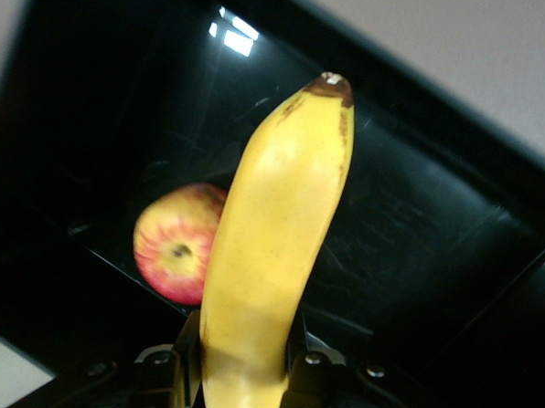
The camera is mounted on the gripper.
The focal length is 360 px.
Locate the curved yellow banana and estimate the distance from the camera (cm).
column 270, row 262, 11 centimetres
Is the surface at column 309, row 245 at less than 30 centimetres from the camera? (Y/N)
Y
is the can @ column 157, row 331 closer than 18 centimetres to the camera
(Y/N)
Not in this picture
